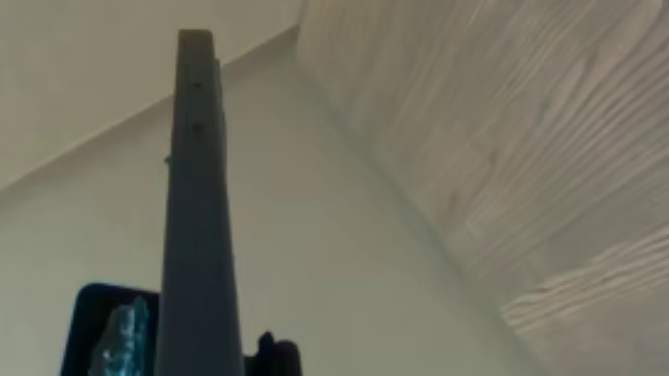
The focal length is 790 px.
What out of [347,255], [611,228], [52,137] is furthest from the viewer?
[347,255]

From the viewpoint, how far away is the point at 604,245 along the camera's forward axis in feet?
2.185

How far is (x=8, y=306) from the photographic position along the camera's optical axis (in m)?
0.847

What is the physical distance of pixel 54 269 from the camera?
2.841ft

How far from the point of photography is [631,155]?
580 millimetres

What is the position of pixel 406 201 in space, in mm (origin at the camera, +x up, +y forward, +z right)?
(-17, 946, 80)

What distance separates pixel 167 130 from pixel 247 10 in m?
0.191

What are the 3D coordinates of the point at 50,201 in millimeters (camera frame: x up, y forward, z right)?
(-15, 883, -329)

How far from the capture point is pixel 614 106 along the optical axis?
22.33 inches

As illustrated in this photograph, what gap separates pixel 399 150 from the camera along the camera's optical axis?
0.879 metres

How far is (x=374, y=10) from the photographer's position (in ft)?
2.483

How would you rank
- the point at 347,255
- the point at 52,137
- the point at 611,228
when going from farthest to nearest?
the point at 347,255 → the point at 52,137 → the point at 611,228

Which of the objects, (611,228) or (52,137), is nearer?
(611,228)

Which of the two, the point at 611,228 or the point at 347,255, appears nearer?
the point at 611,228

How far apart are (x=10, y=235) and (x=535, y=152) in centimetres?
57.0

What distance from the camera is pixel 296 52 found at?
37.44 inches

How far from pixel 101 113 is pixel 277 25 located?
0.715 ft

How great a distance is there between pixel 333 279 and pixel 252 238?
10.4cm

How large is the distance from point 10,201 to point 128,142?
151 millimetres

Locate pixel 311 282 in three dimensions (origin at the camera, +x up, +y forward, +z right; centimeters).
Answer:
(-10.8, 90.9, -2.9)

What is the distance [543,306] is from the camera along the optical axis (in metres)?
0.814

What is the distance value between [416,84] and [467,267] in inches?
9.56
